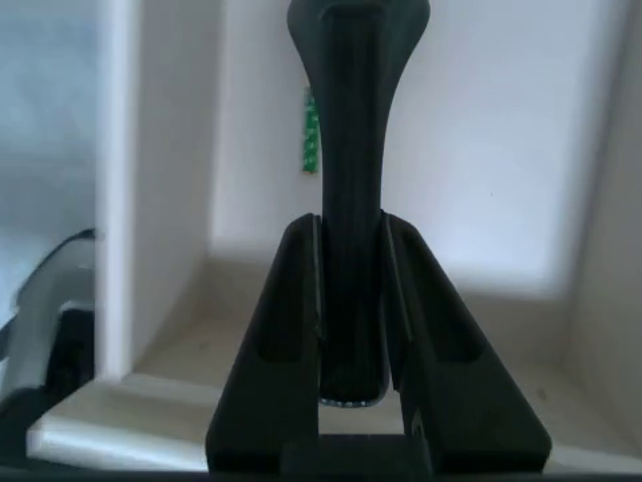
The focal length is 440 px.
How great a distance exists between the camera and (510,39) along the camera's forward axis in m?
0.359

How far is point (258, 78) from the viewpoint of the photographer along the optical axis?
39.1cm

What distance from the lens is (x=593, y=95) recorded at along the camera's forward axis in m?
0.358

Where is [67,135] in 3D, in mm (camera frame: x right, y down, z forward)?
(-484, -201, 823)

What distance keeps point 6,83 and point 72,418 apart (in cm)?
82.3

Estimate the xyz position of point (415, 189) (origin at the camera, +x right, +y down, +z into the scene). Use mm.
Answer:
(86, -47, 398)

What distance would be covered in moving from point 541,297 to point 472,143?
0.491 ft

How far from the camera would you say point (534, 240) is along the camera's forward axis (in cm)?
38.7

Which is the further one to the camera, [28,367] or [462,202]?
[28,367]

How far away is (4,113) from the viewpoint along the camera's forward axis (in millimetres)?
832

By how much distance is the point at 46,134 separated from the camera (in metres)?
0.829

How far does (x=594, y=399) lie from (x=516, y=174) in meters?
0.190

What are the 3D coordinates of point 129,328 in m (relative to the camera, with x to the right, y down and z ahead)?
(-0.135, 0.062, 0.305)

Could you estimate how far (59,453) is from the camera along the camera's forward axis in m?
0.263

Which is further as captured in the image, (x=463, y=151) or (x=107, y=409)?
(x=463, y=151)

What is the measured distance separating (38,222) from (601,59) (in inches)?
37.45

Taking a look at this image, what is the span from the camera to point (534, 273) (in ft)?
1.270

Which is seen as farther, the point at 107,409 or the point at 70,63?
the point at 70,63

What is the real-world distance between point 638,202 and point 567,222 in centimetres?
8.4

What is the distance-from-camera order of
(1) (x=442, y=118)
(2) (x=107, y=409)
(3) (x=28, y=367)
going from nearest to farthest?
(2) (x=107, y=409) → (1) (x=442, y=118) → (3) (x=28, y=367)

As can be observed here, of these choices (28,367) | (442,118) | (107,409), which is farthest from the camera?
(28,367)

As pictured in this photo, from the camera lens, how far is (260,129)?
401 mm

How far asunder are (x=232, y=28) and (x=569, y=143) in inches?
12.18
